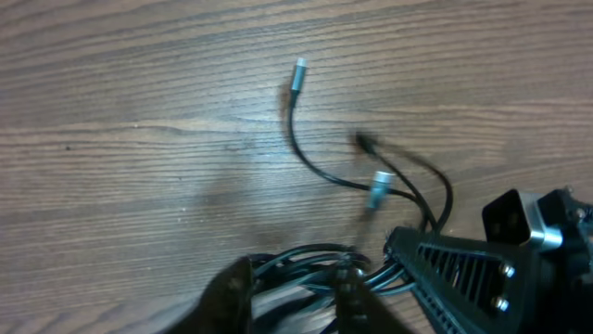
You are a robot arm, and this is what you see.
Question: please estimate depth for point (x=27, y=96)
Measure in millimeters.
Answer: Around 258 mm

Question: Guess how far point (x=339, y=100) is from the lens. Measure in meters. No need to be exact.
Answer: Around 0.31 m

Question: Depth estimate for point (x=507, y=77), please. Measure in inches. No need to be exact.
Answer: Around 14 in

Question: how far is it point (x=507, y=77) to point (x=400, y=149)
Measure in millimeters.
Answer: Around 166 mm

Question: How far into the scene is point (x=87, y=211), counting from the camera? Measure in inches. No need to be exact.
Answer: Around 10 in

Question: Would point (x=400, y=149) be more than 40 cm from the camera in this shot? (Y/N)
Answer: N

